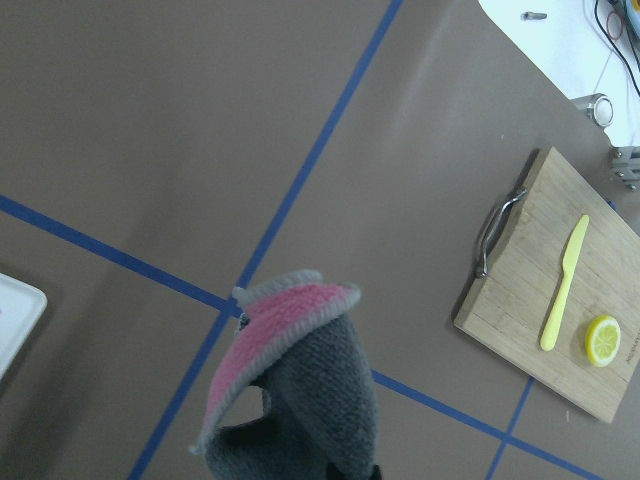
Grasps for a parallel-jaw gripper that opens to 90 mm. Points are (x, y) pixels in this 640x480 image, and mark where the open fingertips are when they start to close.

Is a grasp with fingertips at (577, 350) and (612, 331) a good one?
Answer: Yes

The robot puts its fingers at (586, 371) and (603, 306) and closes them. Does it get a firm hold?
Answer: Yes

